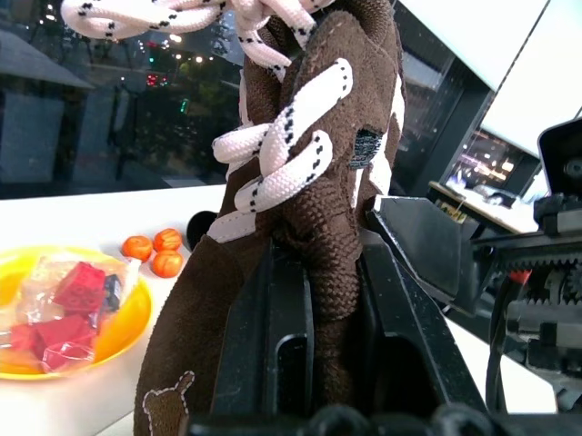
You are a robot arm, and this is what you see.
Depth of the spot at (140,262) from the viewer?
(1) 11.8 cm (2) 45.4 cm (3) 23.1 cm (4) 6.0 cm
2
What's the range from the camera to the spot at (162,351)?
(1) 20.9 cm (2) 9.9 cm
2
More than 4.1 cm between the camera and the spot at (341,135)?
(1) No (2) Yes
2
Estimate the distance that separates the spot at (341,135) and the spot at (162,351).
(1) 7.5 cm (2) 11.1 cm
1
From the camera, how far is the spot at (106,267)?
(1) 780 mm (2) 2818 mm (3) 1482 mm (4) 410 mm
4
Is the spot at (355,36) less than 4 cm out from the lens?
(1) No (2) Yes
1
